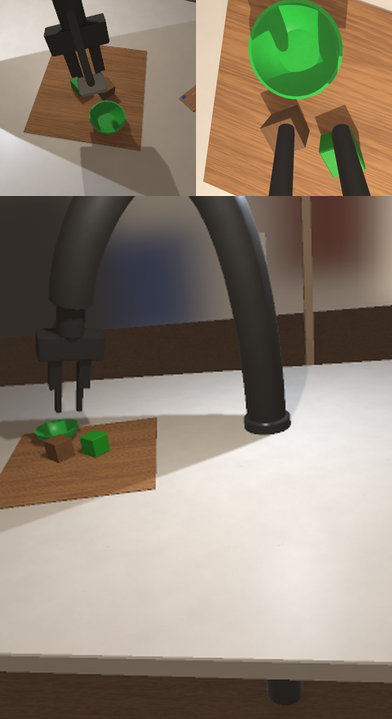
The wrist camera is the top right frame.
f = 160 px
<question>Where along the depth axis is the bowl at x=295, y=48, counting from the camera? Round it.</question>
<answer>0.18 m</answer>
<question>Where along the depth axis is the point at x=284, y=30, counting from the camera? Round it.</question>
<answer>0.17 m</answer>
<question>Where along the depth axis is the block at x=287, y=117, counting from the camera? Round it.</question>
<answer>0.17 m</answer>
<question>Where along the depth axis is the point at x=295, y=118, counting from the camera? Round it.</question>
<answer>0.18 m</answer>
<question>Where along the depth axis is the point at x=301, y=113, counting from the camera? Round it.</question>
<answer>0.20 m</answer>
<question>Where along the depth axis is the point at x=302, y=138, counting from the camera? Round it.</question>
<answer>0.17 m</answer>
